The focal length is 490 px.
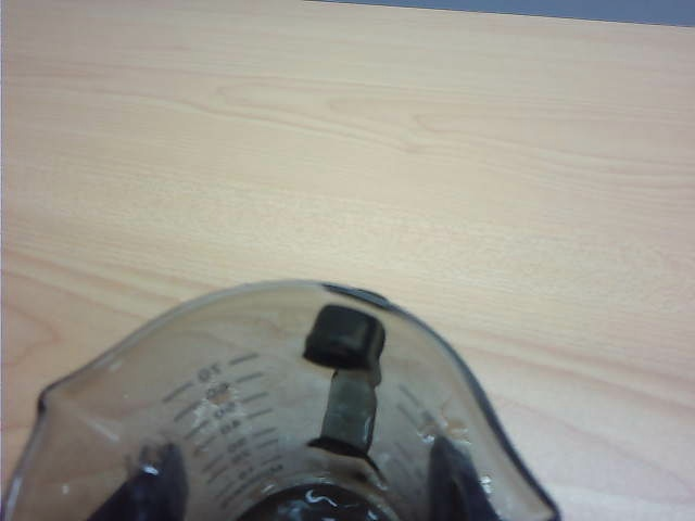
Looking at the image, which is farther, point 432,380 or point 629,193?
point 629,193

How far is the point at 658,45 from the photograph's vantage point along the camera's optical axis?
346mm

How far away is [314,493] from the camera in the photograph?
111 millimetres

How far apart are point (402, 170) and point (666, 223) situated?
10.8cm

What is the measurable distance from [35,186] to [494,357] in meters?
0.200

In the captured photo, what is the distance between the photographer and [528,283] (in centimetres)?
17.1

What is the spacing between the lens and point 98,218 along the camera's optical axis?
0.197 meters

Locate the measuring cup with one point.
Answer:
(278, 424)

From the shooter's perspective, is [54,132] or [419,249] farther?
[54,132]

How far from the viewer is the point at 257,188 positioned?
0.214m

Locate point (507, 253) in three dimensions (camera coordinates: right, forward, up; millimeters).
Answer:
(57, 182, 2)

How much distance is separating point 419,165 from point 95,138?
6.28 inches

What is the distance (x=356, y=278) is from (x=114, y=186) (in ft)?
0.388

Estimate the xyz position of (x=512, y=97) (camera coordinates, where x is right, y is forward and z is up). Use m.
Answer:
(0.090, 0.281, 0.092)

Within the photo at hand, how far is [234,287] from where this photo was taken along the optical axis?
168 millimetres

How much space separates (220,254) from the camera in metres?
0.182

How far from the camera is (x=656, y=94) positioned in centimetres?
28.4

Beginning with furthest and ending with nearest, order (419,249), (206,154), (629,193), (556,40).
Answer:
(556,40) → (206,154) → (629,193) → (419,249)
